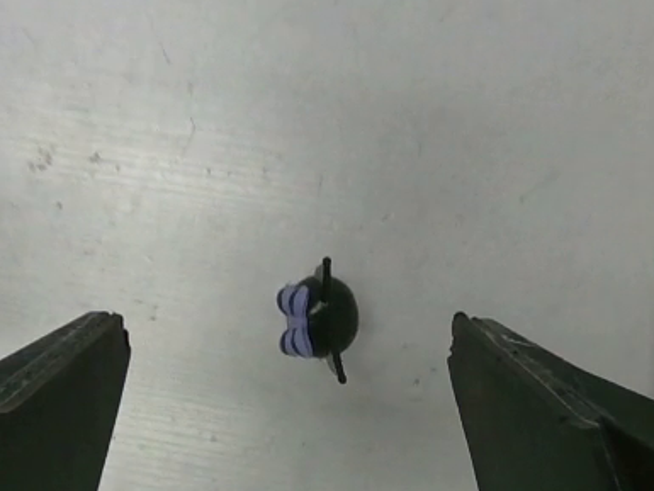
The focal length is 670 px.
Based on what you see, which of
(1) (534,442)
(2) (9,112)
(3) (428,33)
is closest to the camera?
(1) (534,442)

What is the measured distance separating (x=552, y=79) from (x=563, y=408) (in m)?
0.29

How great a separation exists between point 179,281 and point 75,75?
11.3 cm

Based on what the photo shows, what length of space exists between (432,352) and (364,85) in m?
0.14

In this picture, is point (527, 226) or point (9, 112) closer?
point (9, 112)

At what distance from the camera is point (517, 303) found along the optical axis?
34.1 cm

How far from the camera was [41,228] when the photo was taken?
31.4 centimetres

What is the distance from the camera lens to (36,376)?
9.9 cm

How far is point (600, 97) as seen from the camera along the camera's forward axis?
34.8 centimetres

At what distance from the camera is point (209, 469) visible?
1.059ft

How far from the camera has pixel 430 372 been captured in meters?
0.34

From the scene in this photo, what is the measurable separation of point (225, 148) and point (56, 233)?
91mm

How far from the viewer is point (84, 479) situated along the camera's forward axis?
120 millimetres

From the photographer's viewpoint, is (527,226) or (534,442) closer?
(534,442)

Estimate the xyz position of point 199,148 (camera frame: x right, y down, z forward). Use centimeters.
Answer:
(-6.3, -4.8, 32.4)

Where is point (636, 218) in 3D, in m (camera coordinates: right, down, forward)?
(0.157, -0.014, 0.349)

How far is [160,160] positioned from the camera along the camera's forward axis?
0.32 meters

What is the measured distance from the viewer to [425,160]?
337 mm

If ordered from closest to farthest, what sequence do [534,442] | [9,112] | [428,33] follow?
[534,442]
[9,112]
[428,33]

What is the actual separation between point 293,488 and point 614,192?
0.22 metres

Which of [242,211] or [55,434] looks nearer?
[55,434]

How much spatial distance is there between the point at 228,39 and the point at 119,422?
19.3 centimetres

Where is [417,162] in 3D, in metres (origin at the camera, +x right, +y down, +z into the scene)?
(0.045, -0.042, 0.336)
